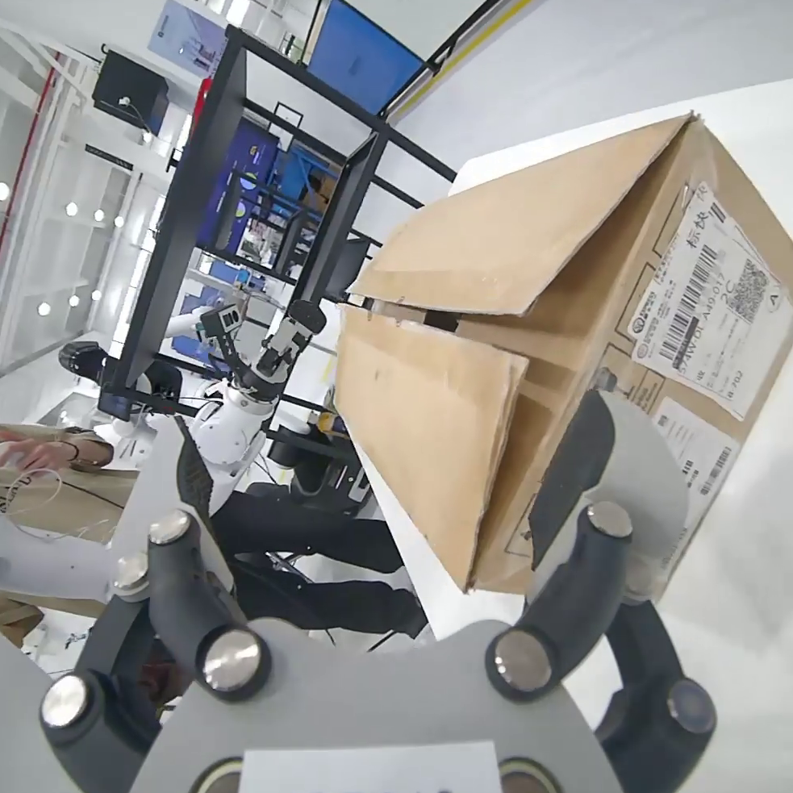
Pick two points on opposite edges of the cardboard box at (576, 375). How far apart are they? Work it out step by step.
Actual size ≈ 26.5 cm
Edge pixels: (399, 500), (783, 230)
Size in pixels = √((783 - 399)² + (500 - 230)²) = 469 px
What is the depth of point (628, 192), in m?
0.170
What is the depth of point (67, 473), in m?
0.806
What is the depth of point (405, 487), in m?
0.242
